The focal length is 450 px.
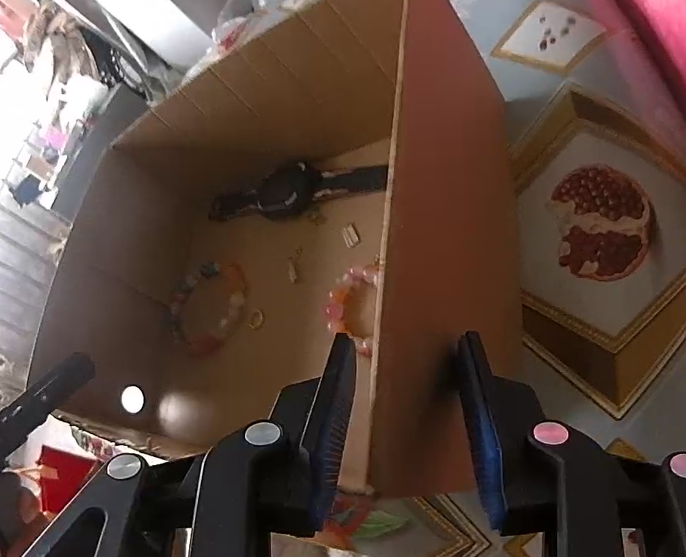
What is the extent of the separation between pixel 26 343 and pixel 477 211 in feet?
9.470

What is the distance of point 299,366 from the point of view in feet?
0.957

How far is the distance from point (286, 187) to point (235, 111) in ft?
0.236

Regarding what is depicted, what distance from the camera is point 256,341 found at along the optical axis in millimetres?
326

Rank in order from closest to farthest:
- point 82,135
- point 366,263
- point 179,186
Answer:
point 366,263, point 179,186, point 82,135

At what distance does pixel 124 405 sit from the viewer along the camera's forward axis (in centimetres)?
35.3

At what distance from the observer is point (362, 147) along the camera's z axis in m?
0.337

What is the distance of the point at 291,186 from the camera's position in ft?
1.142

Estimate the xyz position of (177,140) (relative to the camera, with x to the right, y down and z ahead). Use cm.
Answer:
(-14.3, -11.4, 35.9)

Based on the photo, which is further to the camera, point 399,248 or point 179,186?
point 179,186

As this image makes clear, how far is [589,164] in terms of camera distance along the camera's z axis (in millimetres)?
219

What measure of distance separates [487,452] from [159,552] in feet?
0.215

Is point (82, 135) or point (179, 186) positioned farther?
point (82, 135)

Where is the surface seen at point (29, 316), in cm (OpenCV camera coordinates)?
(-190.8, 24.8, 228.6)

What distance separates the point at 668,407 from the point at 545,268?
93 mm

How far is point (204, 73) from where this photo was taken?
292mm

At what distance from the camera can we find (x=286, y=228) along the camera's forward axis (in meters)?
0.356

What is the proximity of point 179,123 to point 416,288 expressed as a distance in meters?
0.294

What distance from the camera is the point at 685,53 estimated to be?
0.213m

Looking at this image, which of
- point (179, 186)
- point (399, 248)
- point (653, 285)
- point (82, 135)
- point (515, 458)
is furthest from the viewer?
point (82, 135)

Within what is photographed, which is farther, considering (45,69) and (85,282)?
(45,69)

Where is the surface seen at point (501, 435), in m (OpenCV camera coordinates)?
(0.030, 0.031, 0.083)

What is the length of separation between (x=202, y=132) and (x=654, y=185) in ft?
1.060
